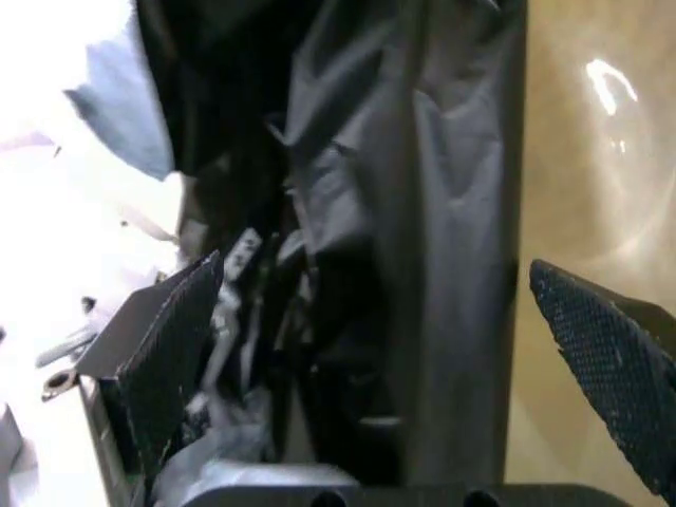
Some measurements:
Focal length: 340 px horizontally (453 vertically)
Prompt: Of the spot at pixel (161, 157) and the spot at pixel (169, 369), is the latter farther from the camera? Return a boolean.
Response: False

Prompt: Which is farther away in this picture, the spot at pixel (154, 102) or the spot at pixel (186, 146)?
Response: The spot at pixel (186, 146)

Prompt: Give me the range from the camera to the spot at pixel (204, 150).
Response: 20.0 cm

Prompt: From this vantage point, how far off is the spot at pixel (198, 157)?
Response: 19.9 cm

